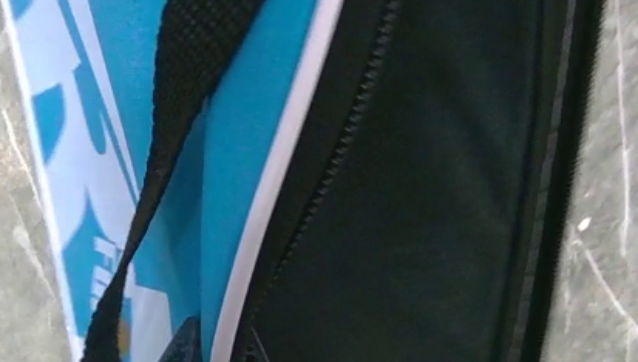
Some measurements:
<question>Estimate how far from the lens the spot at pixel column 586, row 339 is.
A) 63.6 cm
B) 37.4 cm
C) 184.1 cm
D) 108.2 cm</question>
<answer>B) 37.4 cm</answer>
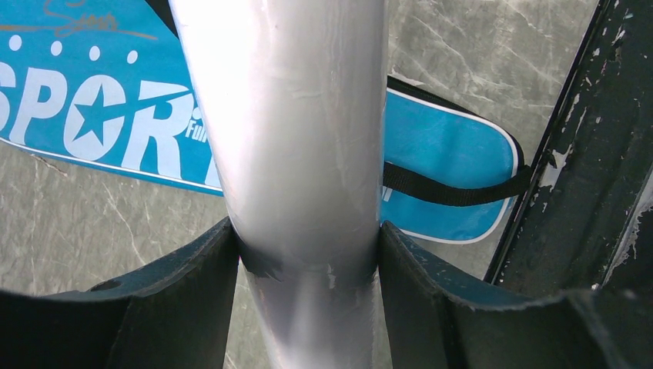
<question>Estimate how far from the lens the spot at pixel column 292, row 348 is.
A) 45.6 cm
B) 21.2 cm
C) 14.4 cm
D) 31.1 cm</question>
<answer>C) 14.4 cm</answer>
